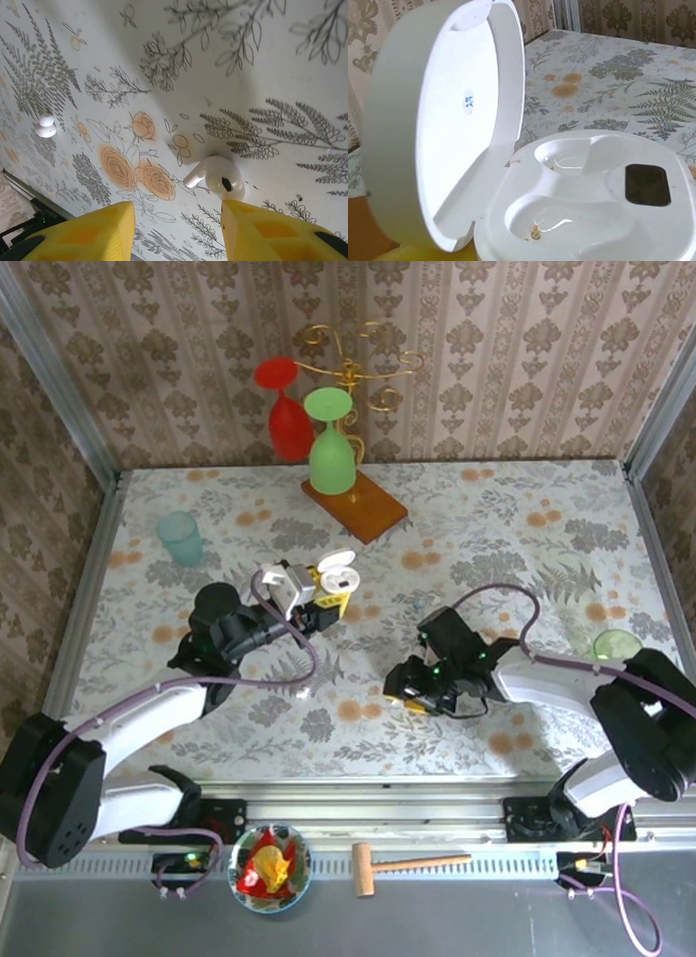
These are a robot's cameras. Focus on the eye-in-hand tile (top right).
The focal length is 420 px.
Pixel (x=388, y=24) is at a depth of 23.8 inches.
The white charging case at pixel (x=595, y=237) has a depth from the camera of 2.8 inches.
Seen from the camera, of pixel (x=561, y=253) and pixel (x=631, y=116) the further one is pixel (x=631, y=116).
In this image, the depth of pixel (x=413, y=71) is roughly 2.7 inches.
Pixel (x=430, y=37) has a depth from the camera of 2.8 inches.
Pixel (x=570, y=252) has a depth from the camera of 2.7 inches.
